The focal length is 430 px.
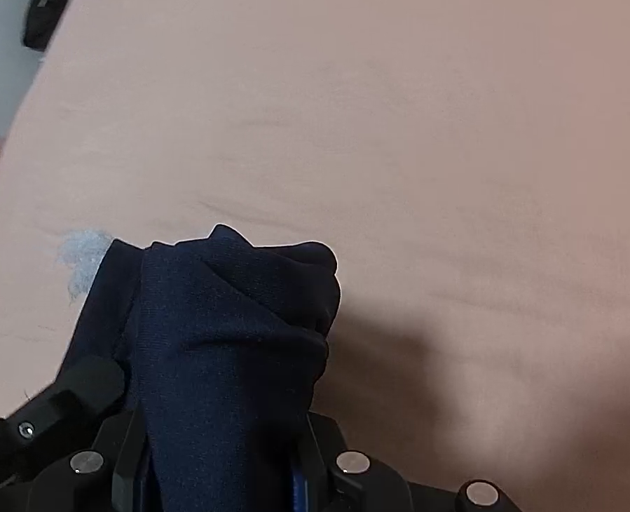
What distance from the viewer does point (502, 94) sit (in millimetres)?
178

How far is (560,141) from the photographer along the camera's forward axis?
0.16 m

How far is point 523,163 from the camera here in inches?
6.51

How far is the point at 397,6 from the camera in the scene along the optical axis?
0.735ft

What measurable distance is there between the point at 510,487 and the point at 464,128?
14.9cm

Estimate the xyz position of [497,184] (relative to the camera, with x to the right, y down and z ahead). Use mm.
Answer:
(78, -30, 170)

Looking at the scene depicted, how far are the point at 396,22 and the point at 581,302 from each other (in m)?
0.18

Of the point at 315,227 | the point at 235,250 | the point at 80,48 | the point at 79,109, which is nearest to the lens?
the point at 235,250

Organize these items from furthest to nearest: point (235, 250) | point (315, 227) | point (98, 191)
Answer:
point (98, 191) → point (315, 227) → point (235, 250)

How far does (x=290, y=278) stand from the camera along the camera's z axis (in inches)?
4.18

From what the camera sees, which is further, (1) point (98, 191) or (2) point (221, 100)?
(1) point (98, 191)

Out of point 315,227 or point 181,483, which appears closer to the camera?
point 181,483

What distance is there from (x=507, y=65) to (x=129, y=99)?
0.33m

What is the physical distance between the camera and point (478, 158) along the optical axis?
177mm

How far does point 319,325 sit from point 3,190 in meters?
0.65

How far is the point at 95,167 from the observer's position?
14.22 inches

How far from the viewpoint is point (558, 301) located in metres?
0.14

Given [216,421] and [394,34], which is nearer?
[216,421]

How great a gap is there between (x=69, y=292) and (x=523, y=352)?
1.109 ft

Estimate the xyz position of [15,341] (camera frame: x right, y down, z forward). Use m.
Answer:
(-0.311, 0.091, 0.368)

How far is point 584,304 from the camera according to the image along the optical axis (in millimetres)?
139

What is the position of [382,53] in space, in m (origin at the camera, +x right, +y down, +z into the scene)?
(0.042, -0.111, 0.220)

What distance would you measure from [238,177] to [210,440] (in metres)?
0.20
